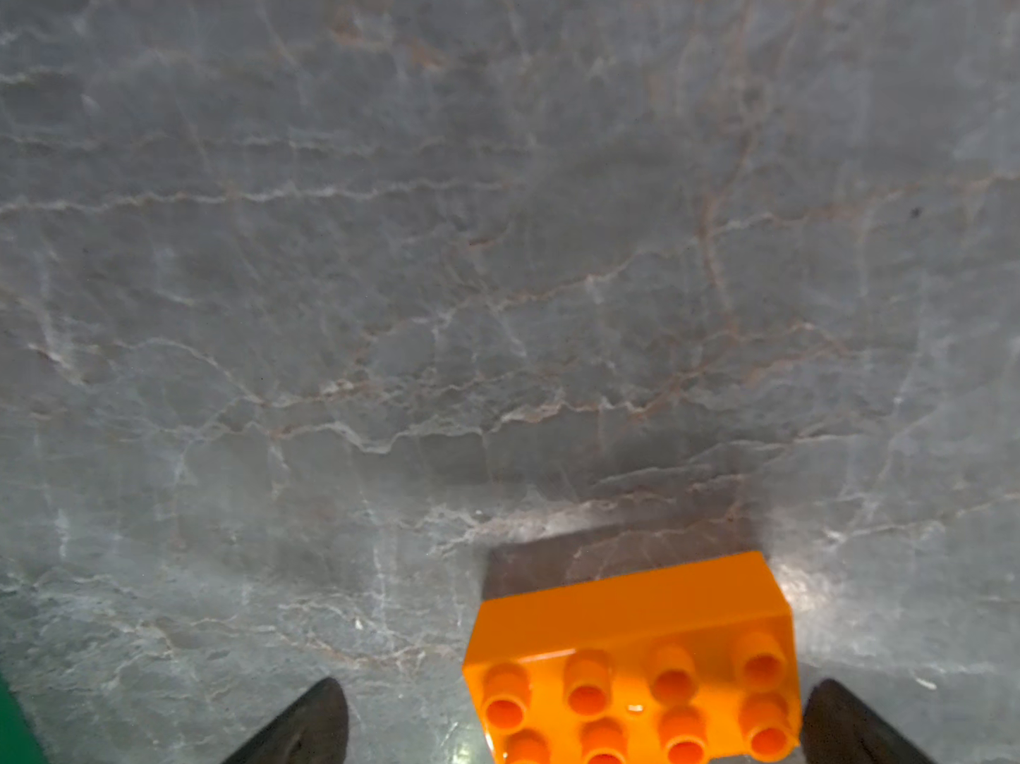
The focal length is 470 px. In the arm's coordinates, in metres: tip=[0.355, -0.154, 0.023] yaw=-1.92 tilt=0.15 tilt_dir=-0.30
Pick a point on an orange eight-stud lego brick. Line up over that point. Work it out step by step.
Orange eight-stud lego brick: pixel (631, 674)
Spot straight below the gripper: (577, 696)
Offset right in the picture ≈ 0.011 m
Offset up in the picture ≈ 0.008 m
Picture right, in the arm's axes = (cos(yaw), sin(yaw)) = (cos(-1.92), sin(-1.92)) = (-0.342, -0.940)
Picture up, in the arm's axes = (-sin(yaw), cos(yaw)) = (0.940, -0.342)
Move = offset right * picture right + offset up * picture up = 0.011 * (-0.342, -0.940) + 0.008 * (0.940, -0.342) = (0.004, -0.013) m
New position = tip + move = (0.355, -0.154) + (0.004, -0.013) = (0.359, -0.167) m
Distance to move = sqrt(0.004^2 + (-0.013)^2) = 0.014 m
Lined up before moving (within 0.02 m)? 0.014 < 0.02, so yes
